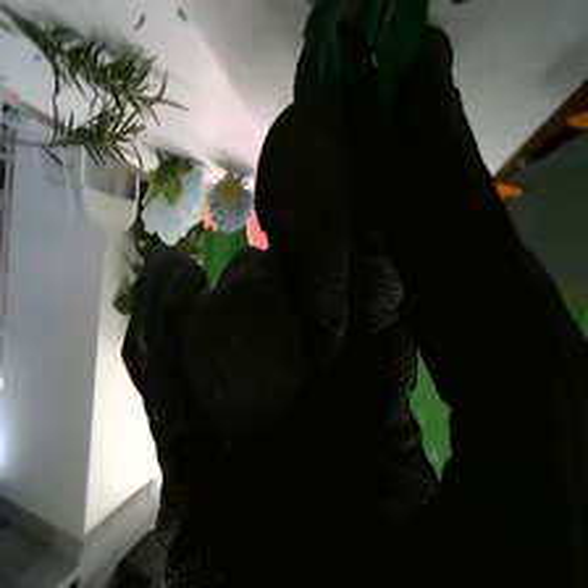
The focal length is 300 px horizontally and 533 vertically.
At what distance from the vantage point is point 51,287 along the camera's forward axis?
8.724ft

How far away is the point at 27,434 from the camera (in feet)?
8.843

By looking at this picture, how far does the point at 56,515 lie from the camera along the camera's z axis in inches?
105.19

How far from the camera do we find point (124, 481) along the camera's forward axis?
308.3 cm

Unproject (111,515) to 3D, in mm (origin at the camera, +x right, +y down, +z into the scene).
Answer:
(-1860, 1265, 2951)

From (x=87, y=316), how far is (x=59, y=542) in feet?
3.908

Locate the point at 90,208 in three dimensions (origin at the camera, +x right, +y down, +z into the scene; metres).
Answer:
(-1.750, -0.397, 2.495)

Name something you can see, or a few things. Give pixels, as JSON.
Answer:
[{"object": "leafy sprig", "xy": [98, 85]}, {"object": "light blue flower", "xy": [229, 203]}]

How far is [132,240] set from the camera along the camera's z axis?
2.862 m

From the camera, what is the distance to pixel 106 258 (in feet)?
8.625

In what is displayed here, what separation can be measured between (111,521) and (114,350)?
1004 millimetres

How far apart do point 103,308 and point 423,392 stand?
266.3cm

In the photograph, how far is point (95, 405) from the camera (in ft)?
8.719

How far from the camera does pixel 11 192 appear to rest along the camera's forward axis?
2.701 meters

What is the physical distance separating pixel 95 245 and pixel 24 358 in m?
0.914
